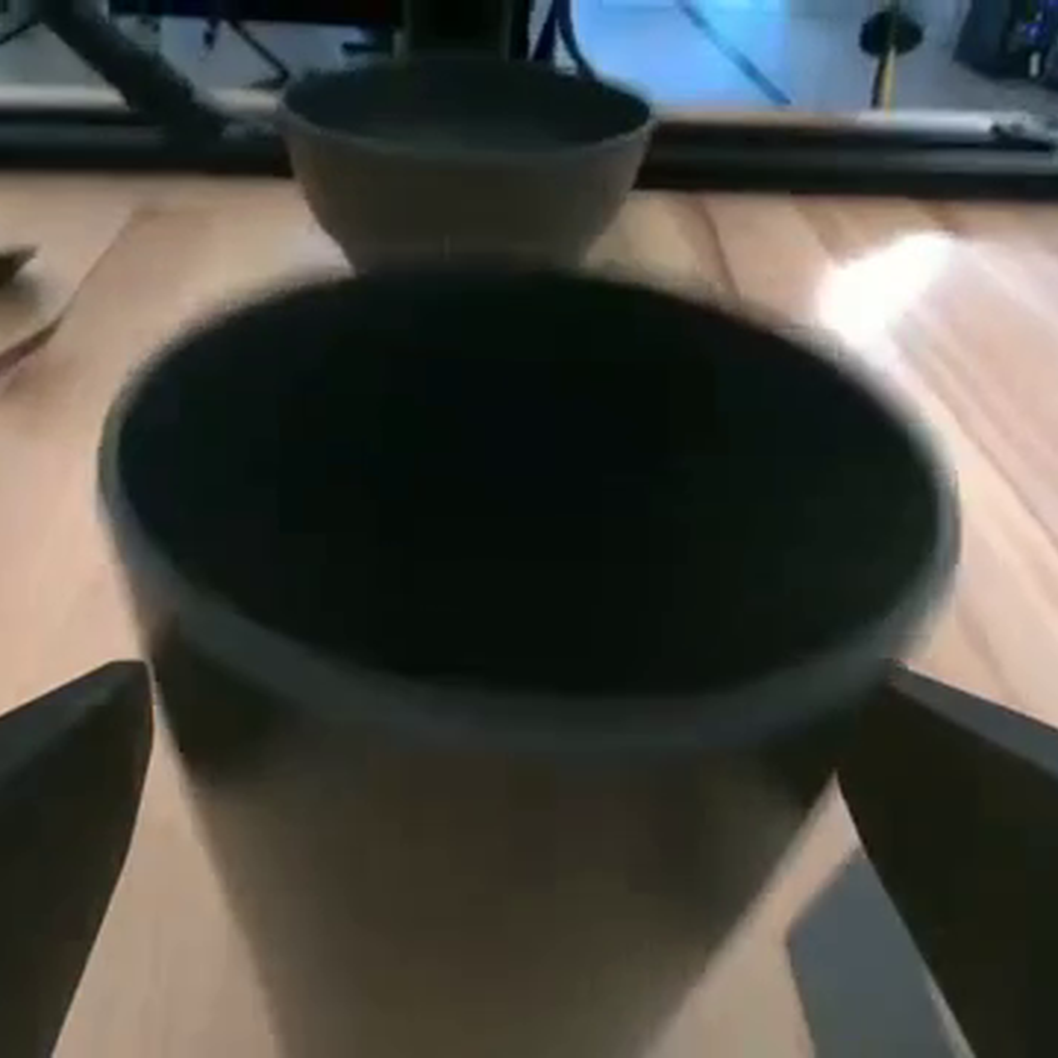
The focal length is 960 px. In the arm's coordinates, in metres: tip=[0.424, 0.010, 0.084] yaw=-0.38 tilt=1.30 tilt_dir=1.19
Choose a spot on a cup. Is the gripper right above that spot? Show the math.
Cup: at (521, 589)
Spot straight below the gripper: below the picture
Offset right in the picture ~ 0.006 m
Offset up in the picture ~ 0.028 m
Picture right, in the arm's axes = (cos(yaw), sin(yaw)) = (cos(-0.38), sin(-0.38)) = (0.929, -0.371)
Picture up, in the arm's axes = (-sin(yaw), cos(yaw)) = (0.371, 0.929)
Move = offset right * picture right + offset up * picture up = 0.006 * (0.929, -0.371) + 0.028 * (0.371, 0.929) = (0.016, 0.024) m
Target = tip + move = (0.424, 0.010) + (0.016, 0.024) = (0.440, 0.034) m
Distance to move = sqrt(0.016**2 + 0.024**2) = 0.029 m
Lined up (within 0.02 m)? 0.029 >= 0.02, so no
